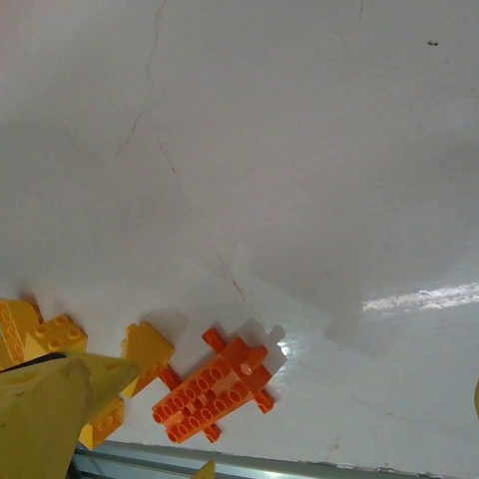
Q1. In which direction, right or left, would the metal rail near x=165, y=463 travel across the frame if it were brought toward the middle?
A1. right

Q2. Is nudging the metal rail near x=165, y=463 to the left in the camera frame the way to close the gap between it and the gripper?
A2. no

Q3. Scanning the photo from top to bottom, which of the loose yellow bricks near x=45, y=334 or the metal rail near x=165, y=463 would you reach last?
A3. the metal rail

